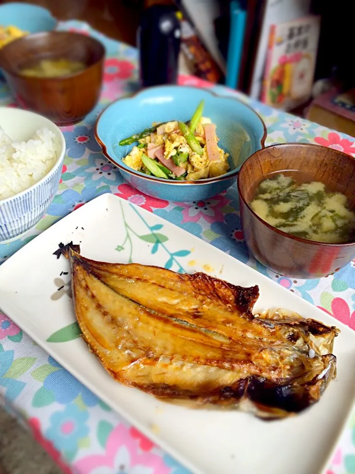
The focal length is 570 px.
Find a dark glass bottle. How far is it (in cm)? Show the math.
Position in the image: (159, 45)
Edges: (156, 85), (161, 5)
Size in pixels = sqrt((161 - 156)^2 + (85 - 5)^2) = 80 px
Physical size: about 9.6 cm
Depth = focal length * physical size / size in pixels = 570 * 9.6 / 80 = 68.4 cm
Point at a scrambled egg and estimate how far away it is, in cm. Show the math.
Position in the image: (178, 147)
Edges: (133, 146), (227, 159)
Size in pixels = sqrt((227 - 133)^2 + (159 - 146)^2) = 95 px
Physical size: about 9.6 cm
Depth = focal length * physical size / size in pixels = 570 * 9.6 / 95 = 57.6 cm
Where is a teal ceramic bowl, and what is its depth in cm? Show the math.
Position in the image: (179, 107)
Edges: (95, 131), (264, 138)
Size in pixels = sqrt((264 - 95)^2 + (138 - 131)^2) = 169 px
Physical size: about 18.1 cm
Depth = focal length * physical size / size in pixels = 570 * 18.1 / 169 = 61.0 cm
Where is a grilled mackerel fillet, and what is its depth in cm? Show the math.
Position in the image: (199, 338)
Edges: (73, 295), (327, 382)
Size in pixels = sqrt((327 - 73)^2 + (382 - 295)^2) = 268 px
Physical size: about 21.2 cm
Depth = focal length * physical size / size in pixels = 570 * 21.2 / 268 = 45.1 cm
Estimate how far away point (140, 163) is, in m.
0.577
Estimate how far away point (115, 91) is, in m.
0.739
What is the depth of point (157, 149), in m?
0.580
